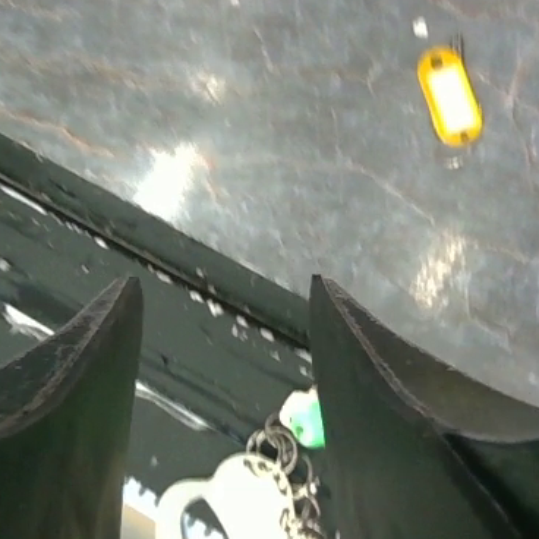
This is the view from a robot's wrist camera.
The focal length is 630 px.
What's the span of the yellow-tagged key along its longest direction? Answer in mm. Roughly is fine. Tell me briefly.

Approximately 50mm.

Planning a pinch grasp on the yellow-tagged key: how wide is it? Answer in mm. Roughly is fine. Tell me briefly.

I'd estimate 22mm.

